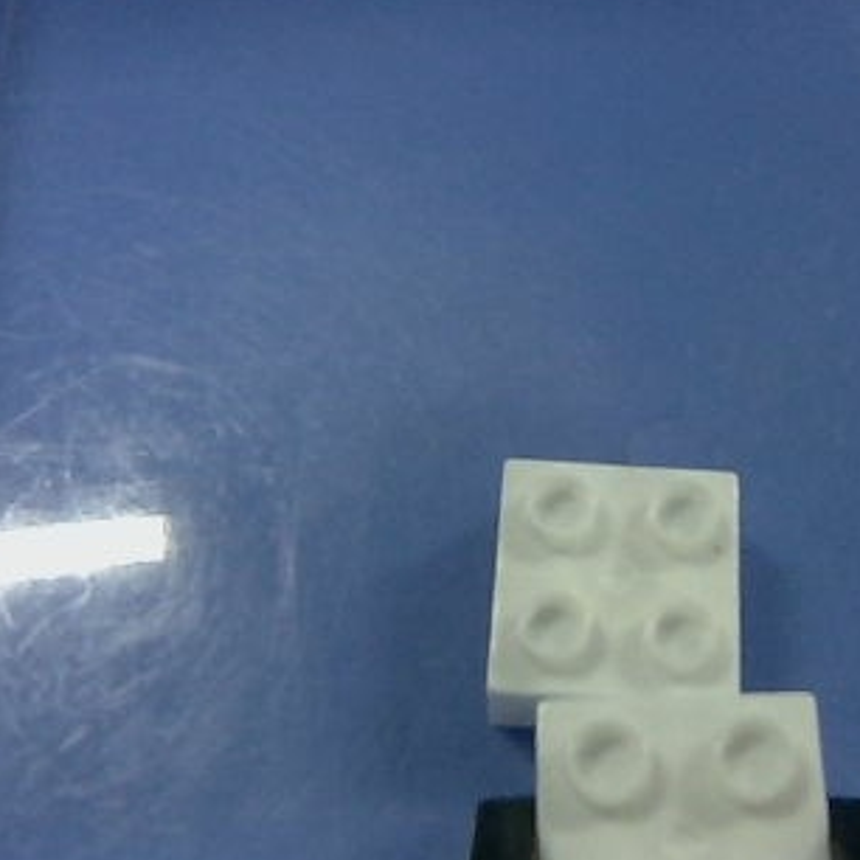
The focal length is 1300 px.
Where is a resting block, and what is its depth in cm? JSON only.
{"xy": [616, 594], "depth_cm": 16.6}
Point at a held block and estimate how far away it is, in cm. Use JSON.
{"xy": [687, 850], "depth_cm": 13.8}
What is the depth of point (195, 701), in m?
0.177
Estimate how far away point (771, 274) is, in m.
0.212
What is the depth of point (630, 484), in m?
0.173
